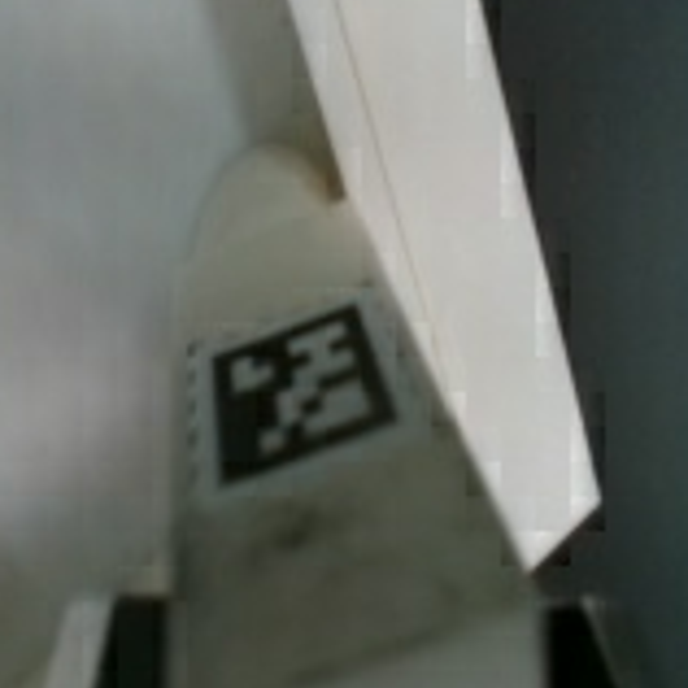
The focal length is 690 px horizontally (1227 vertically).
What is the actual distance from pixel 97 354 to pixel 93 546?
0.027 metres

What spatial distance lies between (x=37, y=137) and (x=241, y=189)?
42 millimetres

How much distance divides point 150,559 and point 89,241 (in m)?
0.044

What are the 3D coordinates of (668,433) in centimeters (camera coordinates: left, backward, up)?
(-7.7, -17.1, -1.2)

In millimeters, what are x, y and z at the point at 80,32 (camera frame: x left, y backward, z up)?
(52, -131, 34)

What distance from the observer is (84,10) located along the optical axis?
0.130 m

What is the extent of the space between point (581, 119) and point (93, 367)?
11.0 centimetres

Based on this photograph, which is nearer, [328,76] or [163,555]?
[328,76]

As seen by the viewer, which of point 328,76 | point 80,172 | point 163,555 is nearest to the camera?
point 328,76

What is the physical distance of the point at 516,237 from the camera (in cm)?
12.3

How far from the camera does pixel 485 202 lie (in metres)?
0.121

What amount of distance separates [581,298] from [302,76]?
2.77 inches

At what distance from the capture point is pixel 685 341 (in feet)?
0.547

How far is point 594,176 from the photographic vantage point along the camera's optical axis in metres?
0.155

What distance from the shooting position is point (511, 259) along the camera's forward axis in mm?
124

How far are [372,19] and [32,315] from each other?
8.1cm

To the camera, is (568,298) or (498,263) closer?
(498,263)

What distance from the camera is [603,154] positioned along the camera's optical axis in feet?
0.505

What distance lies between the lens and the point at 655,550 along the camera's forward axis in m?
0.178

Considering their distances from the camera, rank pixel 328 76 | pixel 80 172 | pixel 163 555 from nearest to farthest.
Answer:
pixel 328 76 → pixel 80 172 → pixel 163 555

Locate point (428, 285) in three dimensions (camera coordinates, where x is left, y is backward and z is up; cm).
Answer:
(-1.5, -12.3, 0.6)

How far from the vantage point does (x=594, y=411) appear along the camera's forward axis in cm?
16.7
